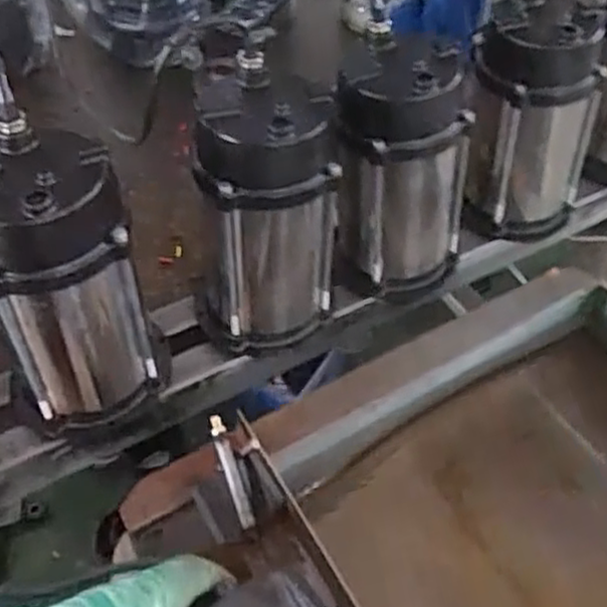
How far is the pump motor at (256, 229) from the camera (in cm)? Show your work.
Edge pixels: (269, 81), (269, 349)
True span: about 24.9 cm
Span in the image = 349 - 81 = 268 px
Focal length: about 760 px
Distance = focal length * true span / span in the image = 760 * 24.9 / 268 = 70.6 cm
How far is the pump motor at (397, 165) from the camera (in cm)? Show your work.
Edge pixels: (403, 35), (403, 297)
True span: about 26.2 cm
Span in the image = 297 - 35 = 262 px
Distance = focal length * true span / span in the image = 760 * 26.2 / 262 = 76.0 cm
